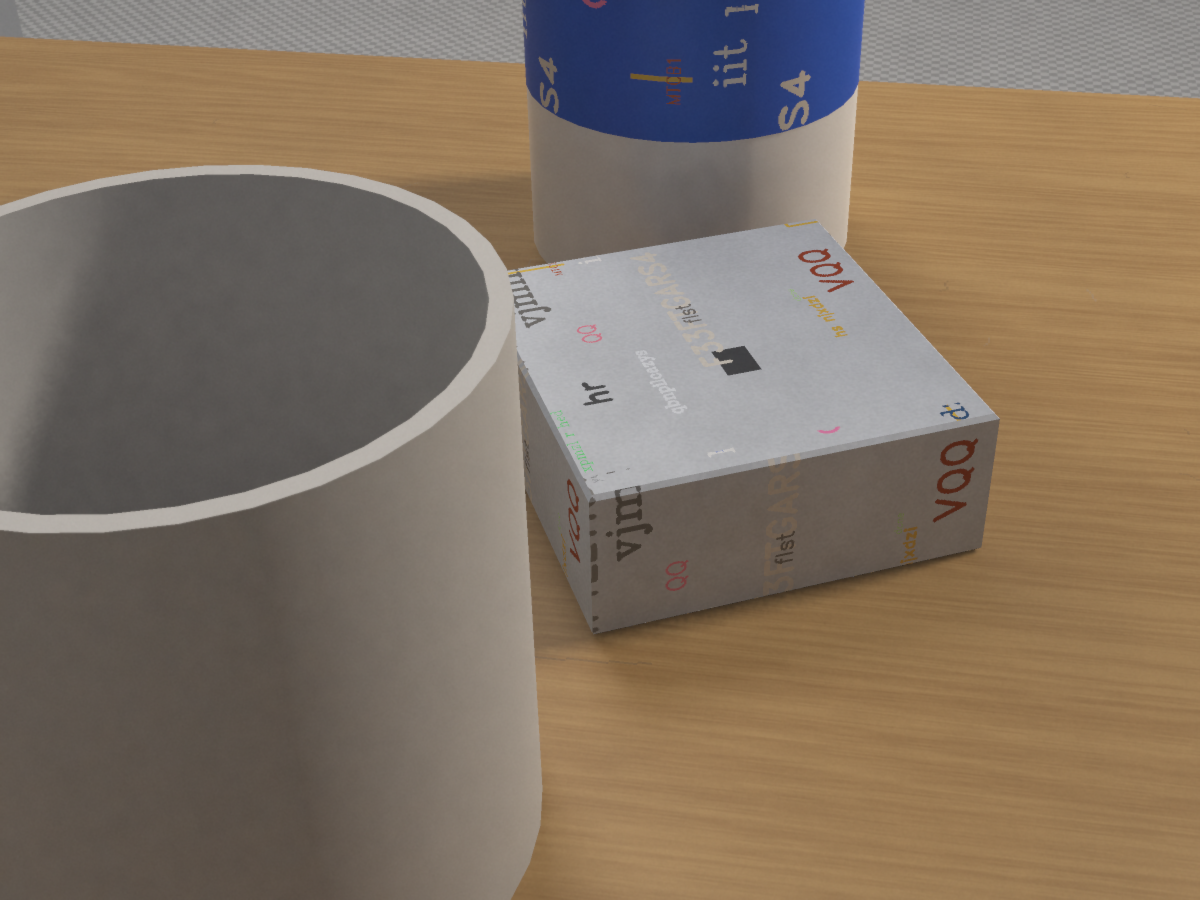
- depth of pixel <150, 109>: 46.6 cm.
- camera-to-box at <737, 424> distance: 27.8 cm.
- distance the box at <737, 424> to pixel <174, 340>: 9.4 cm.
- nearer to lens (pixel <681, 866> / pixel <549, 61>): Pixel <681, 866>.
